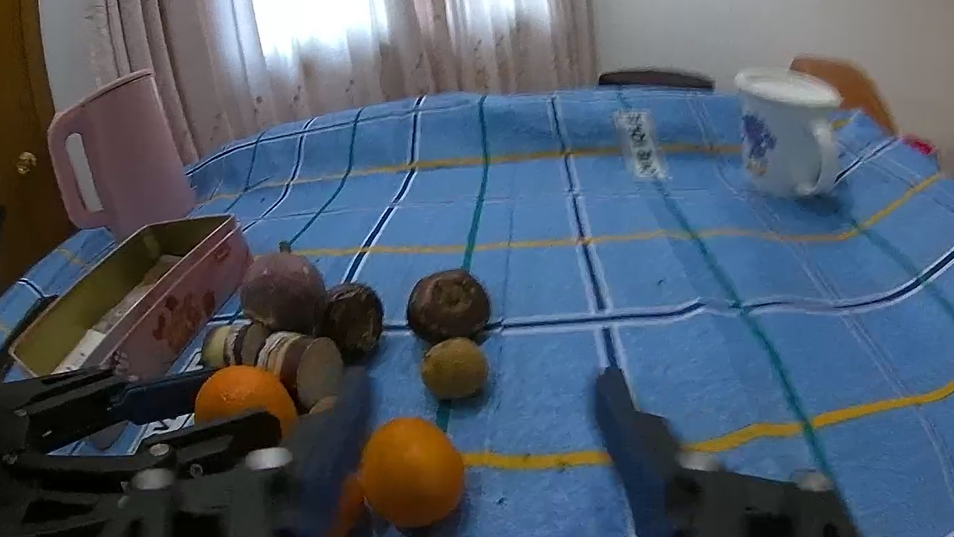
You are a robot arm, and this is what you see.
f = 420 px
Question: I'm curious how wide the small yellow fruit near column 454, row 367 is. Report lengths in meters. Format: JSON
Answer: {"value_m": 0.028}

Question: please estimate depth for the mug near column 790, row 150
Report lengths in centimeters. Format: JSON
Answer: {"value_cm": 27.0}

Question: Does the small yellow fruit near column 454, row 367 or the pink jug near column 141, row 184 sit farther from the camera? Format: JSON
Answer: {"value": "pink jug"}

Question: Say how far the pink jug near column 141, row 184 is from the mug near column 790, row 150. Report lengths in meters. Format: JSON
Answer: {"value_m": 0.705}

